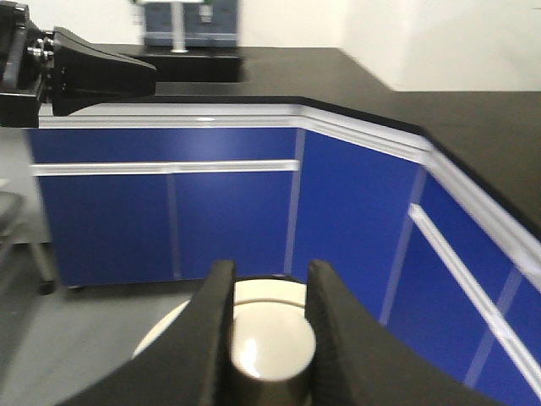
Prompt: For this image, determine the depth of the lid located at column 269, row 342. Answer in centimetres. Number only.
Response: 9.1

Prompt: which one is more distant the spot at pixel column 434, row 288 or the spot at pixel column 227, row 134
Response: spot at pixel column 227, row 134

Prompt: Compare the depth of the spot at pixel column 433, row 249 and the spot at pixel column 270, row 164. Which is farther?
Response: spot at pixel column 270, row 164

Prompt: In this image, is the spot at pixel column 273, row 145 over 270 cm away from the camera? (Y/N)
Response: N

Prompt: What's the length of the vector from the lid located at column 269, row 342 to the spot at pixel column 117, row 146? Answer in centimetres. Number only.
Response: 121.5

Prompt: Guess how far the spot at pixel column 117, row 146 is from the lens. Answer in centimetres. Number only.
Response: 121.1

Prompt: Determine the distance from the spot at pixel column 445, row 331 to the spot at pixel column 273, row 145. Answer in centimetres. Number only.
Response: 66.4

Prompt: Using depth, how far is the spot at pixel column 433, row 249 from the spot at pixel column 227, row 134? Answer in centimetres. Number only.
Response: 63.6

